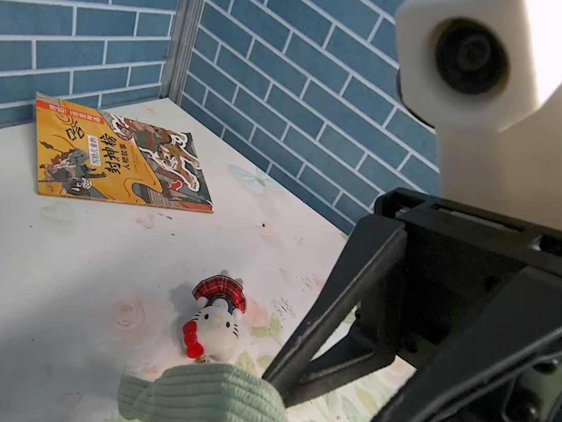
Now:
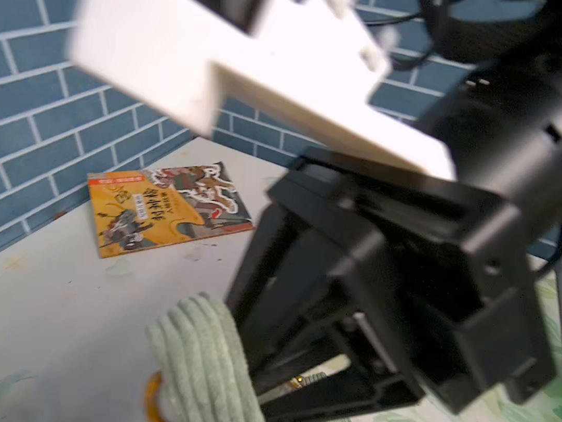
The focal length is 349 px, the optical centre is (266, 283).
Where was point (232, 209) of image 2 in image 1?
[193, 186]
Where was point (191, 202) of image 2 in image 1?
[152, 165]
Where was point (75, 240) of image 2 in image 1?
[8, 164]
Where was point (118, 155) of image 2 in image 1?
[75, 84]
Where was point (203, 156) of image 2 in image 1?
[171, 121]
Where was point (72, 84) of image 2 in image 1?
out of view
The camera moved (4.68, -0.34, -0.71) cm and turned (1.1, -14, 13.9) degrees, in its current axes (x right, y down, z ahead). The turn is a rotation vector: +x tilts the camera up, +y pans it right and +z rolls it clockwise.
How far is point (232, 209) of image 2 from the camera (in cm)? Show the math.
Same point in image 1: (193, 186)
Lens distortion: small, but non-square pixels can throw off triangulation
Estimated depth ≈ 56.8 cm
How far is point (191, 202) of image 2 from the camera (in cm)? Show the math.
Same point in image 1: (152, 165)
Lens distortion: small, but non-square pixels can throw off triangulation
Estimated depth ≈ 56.2 cm
